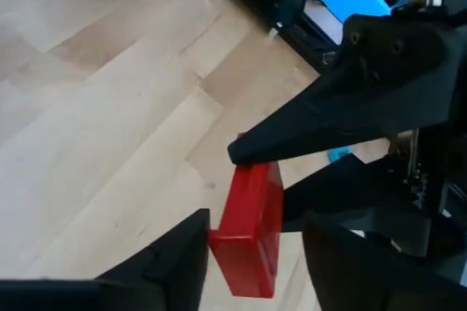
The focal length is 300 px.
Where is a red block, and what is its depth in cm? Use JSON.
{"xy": [244, 241], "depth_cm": 9.5}
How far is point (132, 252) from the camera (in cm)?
29.4
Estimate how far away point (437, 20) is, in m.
0.094
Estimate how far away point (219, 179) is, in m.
0.367
